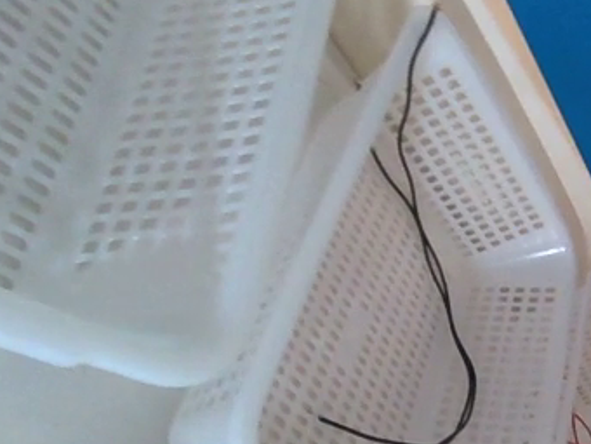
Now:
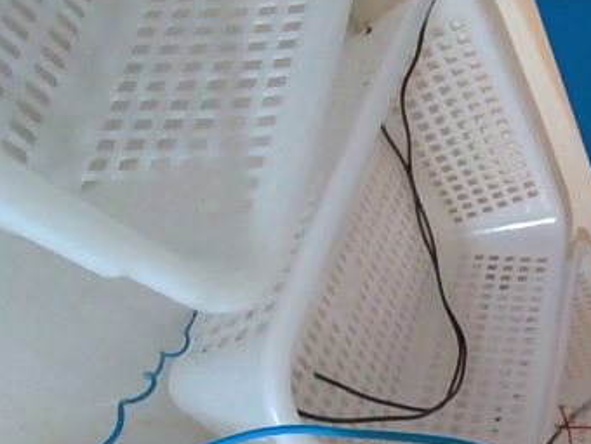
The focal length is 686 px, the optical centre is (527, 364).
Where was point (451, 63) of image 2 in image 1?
[444, 108]
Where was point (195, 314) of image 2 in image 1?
hidden
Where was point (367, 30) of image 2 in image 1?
[357, 87]
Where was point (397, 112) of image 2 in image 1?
[395, 158]
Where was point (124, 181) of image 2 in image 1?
[110, 262]
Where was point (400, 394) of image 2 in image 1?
[411, 430]
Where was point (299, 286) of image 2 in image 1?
[267, 351]
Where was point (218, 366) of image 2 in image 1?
[200, 427]
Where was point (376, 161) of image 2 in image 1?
[379, 207]
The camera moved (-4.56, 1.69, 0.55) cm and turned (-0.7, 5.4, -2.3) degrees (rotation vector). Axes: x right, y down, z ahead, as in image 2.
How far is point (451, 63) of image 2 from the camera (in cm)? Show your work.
Match in image 1: (444, 108)
Lens distortion: small
Without the rotation = (444, 108) rotated by (0.7, -5.4, 2.3) degrees = (388, 90)
Shift in x = 388 − 451 = -63 px
Pixels from centre = 388 − 527 = -139 px
Depth = (focal length × move right − pixels from centre × move ahead) ÷ shift = (686 × (-4.56) − (-139) × 0.55) ÷ (-63) = (-3128.16 − (-76.45)) ÷ (-63) = -3051.71 ÷ (-63) = 48.4 cm
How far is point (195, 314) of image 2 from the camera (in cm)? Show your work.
Match in image 1: hidden, so can't triangulate
Depth by eye ≈ 34.1 cm
